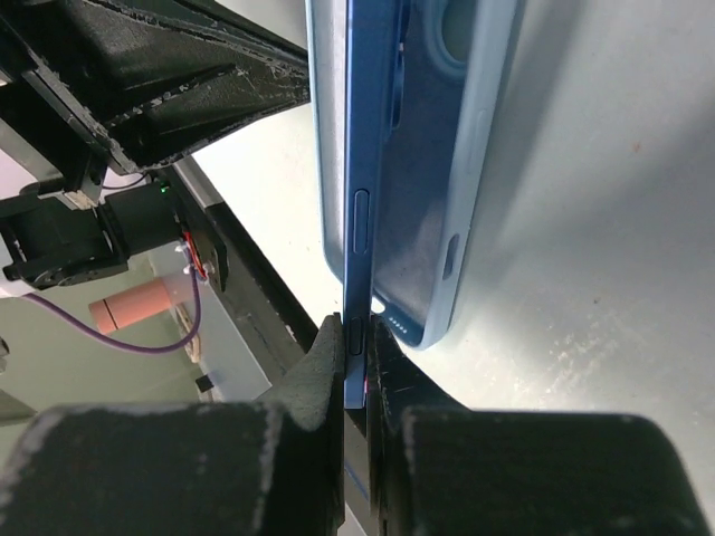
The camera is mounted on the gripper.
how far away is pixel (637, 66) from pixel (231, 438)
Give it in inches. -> 4.0
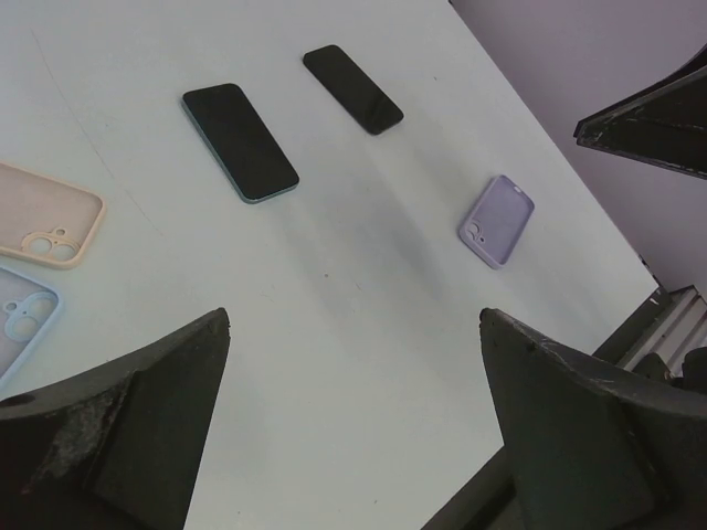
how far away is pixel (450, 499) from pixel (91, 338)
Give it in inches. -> 13.7
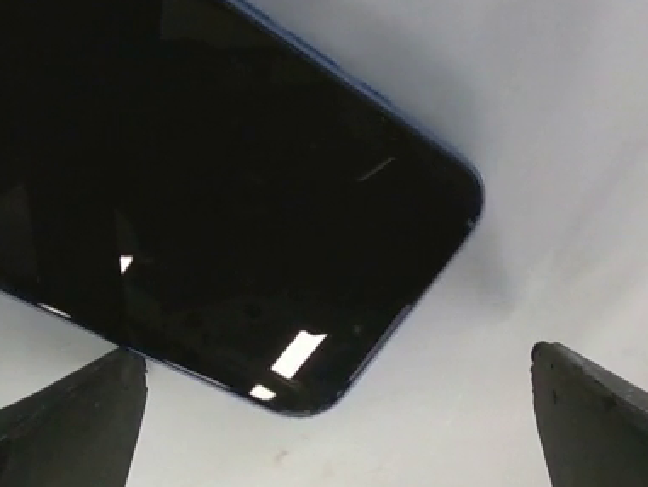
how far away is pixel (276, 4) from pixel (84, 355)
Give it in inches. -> 3.4
